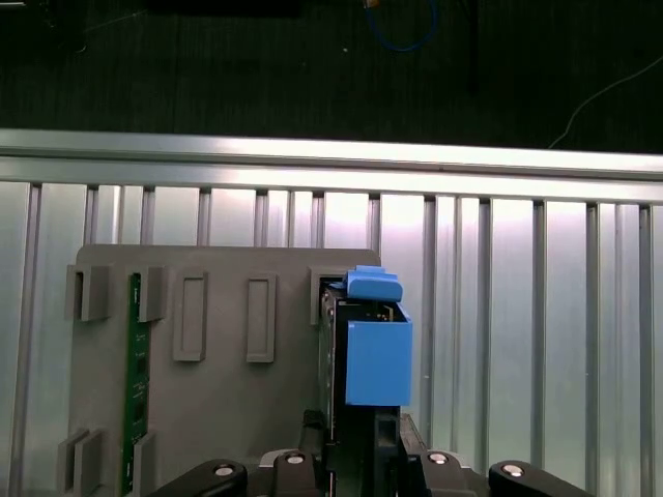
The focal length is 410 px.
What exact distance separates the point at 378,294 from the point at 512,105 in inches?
45.10

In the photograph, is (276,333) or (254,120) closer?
(276,333)

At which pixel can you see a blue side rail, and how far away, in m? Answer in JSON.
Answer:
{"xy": [375, 363], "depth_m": 0.127}

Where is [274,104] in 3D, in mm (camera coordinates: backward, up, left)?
(-1066, 390, 151)

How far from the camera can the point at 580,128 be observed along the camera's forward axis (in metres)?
1.10

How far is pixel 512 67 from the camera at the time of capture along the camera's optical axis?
1101 mm

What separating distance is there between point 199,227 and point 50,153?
0.12 metres

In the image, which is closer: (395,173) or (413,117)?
(395,173)

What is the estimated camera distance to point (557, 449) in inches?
11.30

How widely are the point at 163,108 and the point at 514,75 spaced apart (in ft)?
3.08

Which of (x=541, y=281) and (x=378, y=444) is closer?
(x=378, y=444)

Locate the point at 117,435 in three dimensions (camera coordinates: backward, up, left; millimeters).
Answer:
(-270, -121, 143)

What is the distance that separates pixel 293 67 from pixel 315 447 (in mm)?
1105

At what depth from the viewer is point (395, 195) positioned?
11.44 inches

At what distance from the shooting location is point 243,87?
42.01 inches

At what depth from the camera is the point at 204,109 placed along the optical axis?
106.1cm

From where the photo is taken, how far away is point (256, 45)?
1.08 m

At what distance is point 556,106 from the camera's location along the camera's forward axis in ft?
3.61
